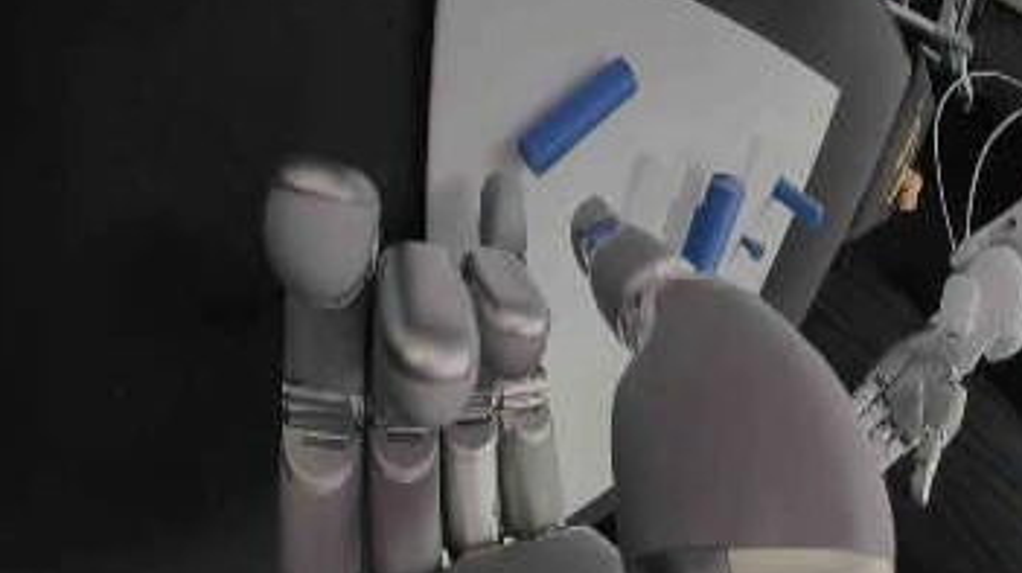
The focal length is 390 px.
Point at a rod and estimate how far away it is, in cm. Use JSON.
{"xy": [575, 114], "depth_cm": 14.1}
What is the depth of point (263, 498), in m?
0.155
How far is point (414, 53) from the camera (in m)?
0.112
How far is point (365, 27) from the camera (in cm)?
9.9
